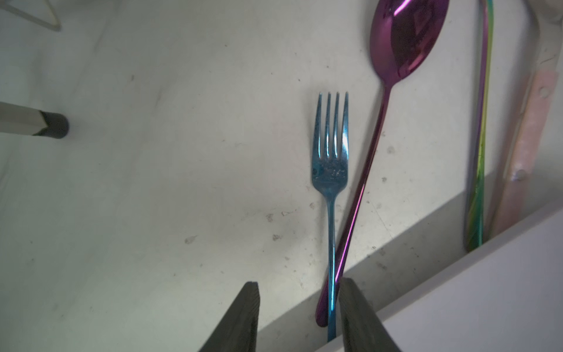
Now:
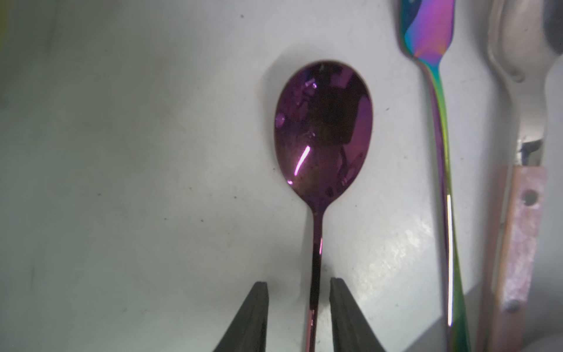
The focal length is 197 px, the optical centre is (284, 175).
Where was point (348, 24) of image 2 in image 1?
out of view
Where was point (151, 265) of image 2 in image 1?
[252, 109]
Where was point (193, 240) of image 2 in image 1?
[289, 94]
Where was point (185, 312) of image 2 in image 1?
[269, 151]
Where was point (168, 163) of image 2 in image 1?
[283, 33]
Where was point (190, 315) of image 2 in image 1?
[272, 154]
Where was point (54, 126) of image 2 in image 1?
out of view
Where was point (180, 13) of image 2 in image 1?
out of view
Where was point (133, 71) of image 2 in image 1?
out of view
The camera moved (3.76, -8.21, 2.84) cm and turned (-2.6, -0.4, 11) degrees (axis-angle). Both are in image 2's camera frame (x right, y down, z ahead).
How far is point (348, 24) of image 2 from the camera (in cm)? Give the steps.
Match in image 1: out of view, so can't triangulate
Estimated depth ≈ 8.1 cm
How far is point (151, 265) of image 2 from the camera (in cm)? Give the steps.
Match in image 1: (252, 109)
Lens distortion: small
With the camera's turn undone = (252, 109) rotated by (2.6, 0.4, -11) degrees = (240, 106)
Parallax in y = 106 - 265 = -159 px
Pixels from centre = 106 - 175 = -69 px
Depth = (focal length · move down - pixels from centre · move ahead) / parallax = (197 · (-8.21) - (-69) · 2.84) / (-159) = (-1617.37 - (-195.96)) / (-159) = -1421.41 / (-159) = 8.9 cm
